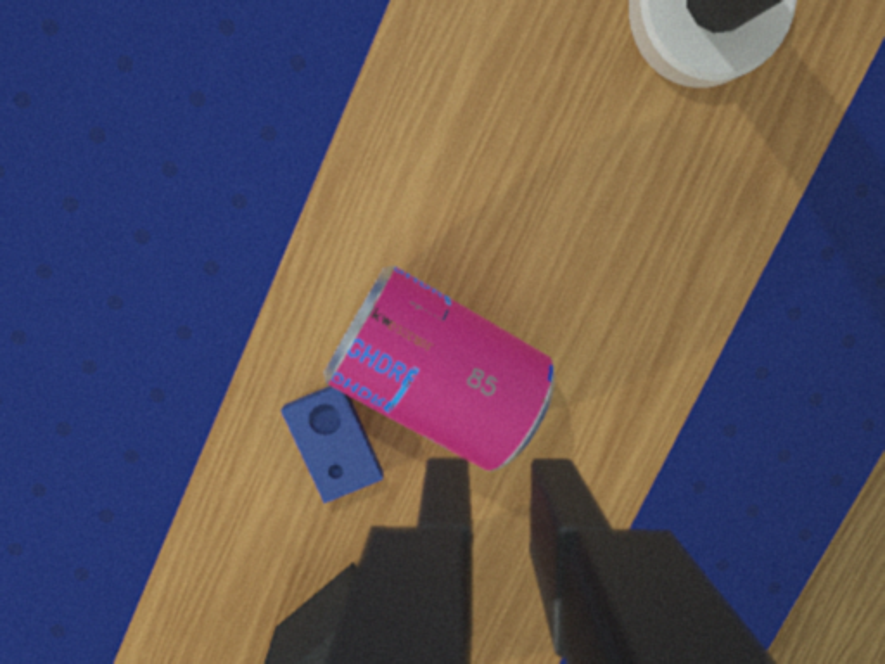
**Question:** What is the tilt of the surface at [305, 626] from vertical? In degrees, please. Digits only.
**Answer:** 0

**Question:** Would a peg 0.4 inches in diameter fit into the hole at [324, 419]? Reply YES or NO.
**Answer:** YES.

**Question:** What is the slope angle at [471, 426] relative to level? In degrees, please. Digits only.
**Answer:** 20

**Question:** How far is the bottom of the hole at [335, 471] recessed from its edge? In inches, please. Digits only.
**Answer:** 0.2

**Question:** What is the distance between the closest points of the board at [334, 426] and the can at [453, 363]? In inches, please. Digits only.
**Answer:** 0.5

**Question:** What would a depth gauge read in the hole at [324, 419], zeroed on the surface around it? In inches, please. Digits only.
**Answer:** 0.3

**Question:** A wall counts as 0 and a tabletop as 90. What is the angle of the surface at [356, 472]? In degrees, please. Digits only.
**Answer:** 90

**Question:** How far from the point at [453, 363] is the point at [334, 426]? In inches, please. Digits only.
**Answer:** 4.3

